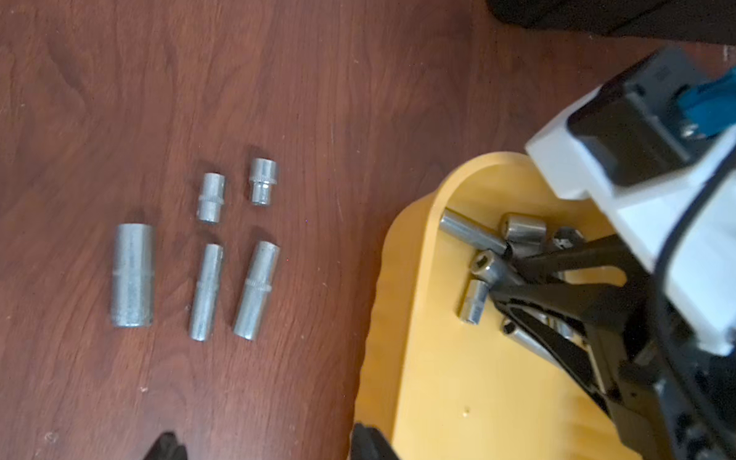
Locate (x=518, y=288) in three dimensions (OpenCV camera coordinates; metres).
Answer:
(0.080, 0.030, 0.259)

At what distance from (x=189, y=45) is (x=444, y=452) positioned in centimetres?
26.6

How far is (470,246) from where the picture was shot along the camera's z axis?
28.5cm

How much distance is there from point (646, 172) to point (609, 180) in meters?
0.012

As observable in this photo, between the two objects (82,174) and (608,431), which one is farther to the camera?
(608,431)

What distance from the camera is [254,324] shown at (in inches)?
8.25

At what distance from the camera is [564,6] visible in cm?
30.5

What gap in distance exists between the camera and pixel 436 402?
0.264 metres

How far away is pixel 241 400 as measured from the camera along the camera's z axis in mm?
215

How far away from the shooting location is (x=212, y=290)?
204 millimetres

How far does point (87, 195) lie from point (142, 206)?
0.092 feet

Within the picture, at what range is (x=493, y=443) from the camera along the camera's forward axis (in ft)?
0.914

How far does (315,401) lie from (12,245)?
17.5cm

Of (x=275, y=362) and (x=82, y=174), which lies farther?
(x=275, y=362)

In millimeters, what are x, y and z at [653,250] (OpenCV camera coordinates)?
(100, 6, 179)

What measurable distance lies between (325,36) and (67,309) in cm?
20.9

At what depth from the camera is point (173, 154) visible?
0.209 metres

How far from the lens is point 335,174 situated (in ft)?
0.824

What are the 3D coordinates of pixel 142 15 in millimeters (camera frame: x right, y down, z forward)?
(-127, -114, 207)

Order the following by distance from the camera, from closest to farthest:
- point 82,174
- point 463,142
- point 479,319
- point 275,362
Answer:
1. point 82,174
2. point 275,362
3. point 479,319
4. point 463,142

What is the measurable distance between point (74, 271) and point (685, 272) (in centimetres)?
25.5

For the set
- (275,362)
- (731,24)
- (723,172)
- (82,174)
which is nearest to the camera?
(723,172)
